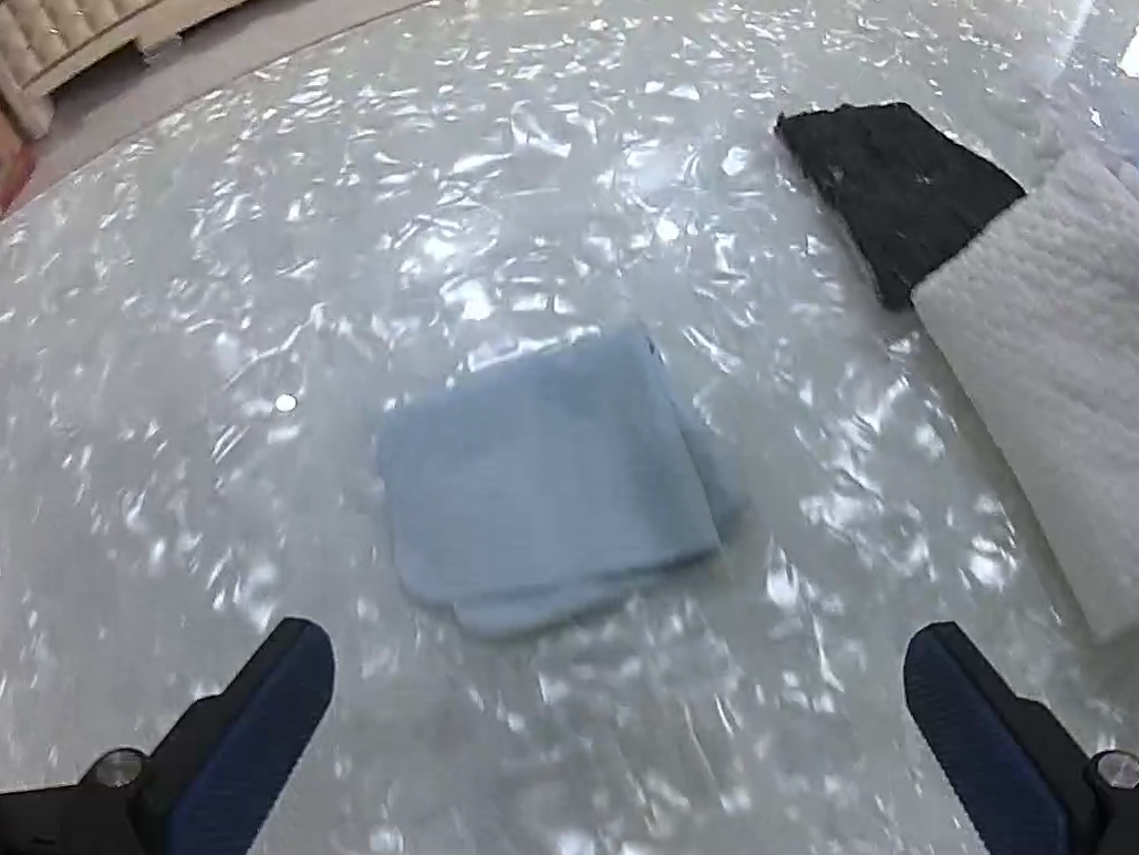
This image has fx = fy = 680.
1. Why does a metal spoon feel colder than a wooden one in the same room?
Metal conducts heat away from your hand faster than wood does.
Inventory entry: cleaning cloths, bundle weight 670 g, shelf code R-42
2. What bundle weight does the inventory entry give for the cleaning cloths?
670 g
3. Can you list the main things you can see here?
Three cloths, a glossy surface, two gripper fingers
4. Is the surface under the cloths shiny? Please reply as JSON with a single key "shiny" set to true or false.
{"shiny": true}
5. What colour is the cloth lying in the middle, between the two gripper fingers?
It is light blue.
6. If I'm looking through this camera, how far away is the white waffle-textured towel seen at (1104,402)? Round it.
6 inches
